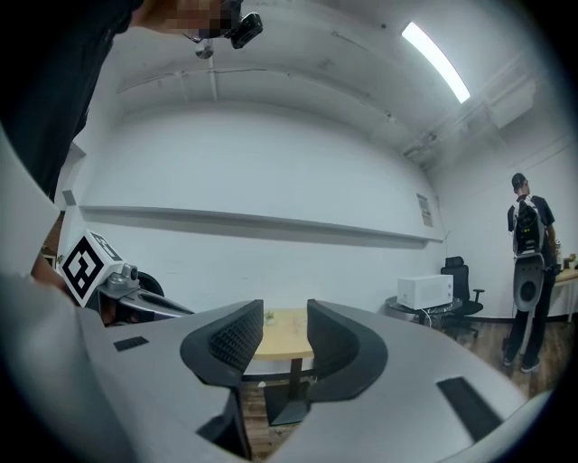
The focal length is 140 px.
How far back from the lens is the spot at 325,185?
=> about 1.24 meters
How far off is the spot at 227,277 from whoever took this picture?
=> about 1.02 meters
So how much further back is the spot at 175,218 than the table located at 281,330, then?
=> about 0.32 meters
When you look at this picture and think about how far things are from the camera, which would you say is nearer, the spot at 410,267 or the spot at 332,264?
=> the spot at 332,264
What is the distance between the table located at 281,330 and the spot at 221,118, measured point to point?
=> about 1.97 meters
What's the 3D distance the spot at 227,277 to the spot at 332,264?
=> about 0.95 meters
distance from camera to the spot at 355,230?
=> about 1.35 meters
Let me check the distance from the spot at 355,230 to the spot at 410,267.
=> about 1.15 meters
